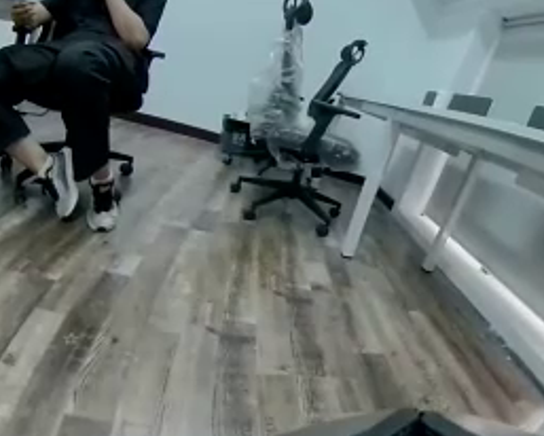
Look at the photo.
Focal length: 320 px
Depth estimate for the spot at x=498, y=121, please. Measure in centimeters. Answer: 59.0 centimeters.
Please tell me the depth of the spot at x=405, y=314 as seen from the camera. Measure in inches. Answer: 44.8 inches.
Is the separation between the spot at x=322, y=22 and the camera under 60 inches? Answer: No.
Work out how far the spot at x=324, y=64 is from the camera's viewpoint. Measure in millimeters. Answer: 2739 millimeters.
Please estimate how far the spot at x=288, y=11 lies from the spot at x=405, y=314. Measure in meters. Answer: 1.461 meters.
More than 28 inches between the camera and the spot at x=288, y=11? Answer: Yes.
